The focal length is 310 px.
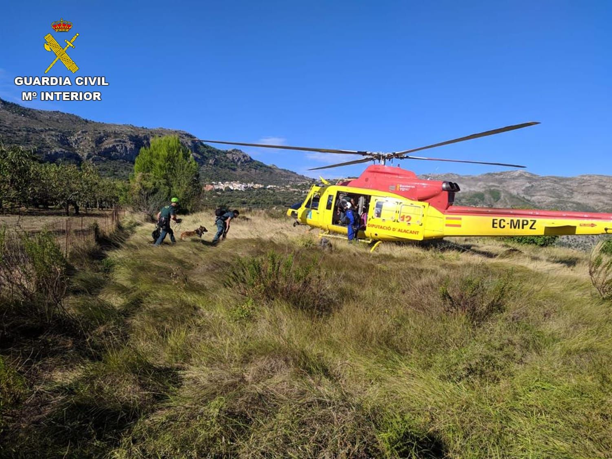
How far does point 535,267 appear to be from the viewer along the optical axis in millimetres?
8065

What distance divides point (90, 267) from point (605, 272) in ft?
30.2

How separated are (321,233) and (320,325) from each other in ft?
25.6

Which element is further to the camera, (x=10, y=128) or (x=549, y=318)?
(x=10, y=128)

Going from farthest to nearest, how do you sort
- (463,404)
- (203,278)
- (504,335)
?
1. (203,278)
2. (504,335)
3. (463,404)

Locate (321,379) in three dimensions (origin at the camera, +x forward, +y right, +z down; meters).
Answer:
(2.70, 0.13, 1.29)

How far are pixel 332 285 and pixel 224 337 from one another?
7.69 ft

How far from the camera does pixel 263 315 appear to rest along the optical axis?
4.01 meters

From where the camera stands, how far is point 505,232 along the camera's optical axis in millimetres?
8838

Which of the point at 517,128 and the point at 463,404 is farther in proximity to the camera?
the point at 517,128

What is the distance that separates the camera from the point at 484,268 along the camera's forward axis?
730cm

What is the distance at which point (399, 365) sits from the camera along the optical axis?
2.98m

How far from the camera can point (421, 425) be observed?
7.36 feet

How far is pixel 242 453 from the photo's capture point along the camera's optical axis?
6.29 ft

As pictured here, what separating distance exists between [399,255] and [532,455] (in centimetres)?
740

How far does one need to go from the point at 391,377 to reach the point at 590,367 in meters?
1.91

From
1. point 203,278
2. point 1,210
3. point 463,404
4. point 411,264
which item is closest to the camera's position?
point 463,404

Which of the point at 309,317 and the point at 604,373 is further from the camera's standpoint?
the point at 309,317

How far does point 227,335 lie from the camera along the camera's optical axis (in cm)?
346

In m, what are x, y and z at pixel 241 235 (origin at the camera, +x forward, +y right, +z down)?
(11.65, -2.40, 0.24)

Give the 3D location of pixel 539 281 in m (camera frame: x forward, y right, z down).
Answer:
(6.11, 4.55, 1.02)

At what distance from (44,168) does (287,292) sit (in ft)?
118

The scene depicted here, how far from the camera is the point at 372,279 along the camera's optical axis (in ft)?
19.1
